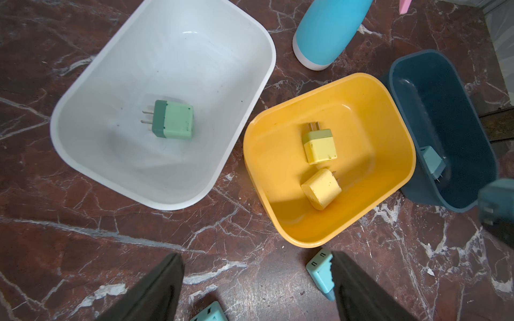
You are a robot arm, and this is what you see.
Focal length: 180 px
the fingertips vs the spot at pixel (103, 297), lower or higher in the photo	Higher.
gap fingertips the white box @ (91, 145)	22.0 cm.
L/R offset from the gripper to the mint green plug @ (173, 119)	Left by 10.3 cm.
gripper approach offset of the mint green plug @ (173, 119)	16.1 cm.
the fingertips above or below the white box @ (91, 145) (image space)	Below.
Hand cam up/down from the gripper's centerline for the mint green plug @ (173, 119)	Up.
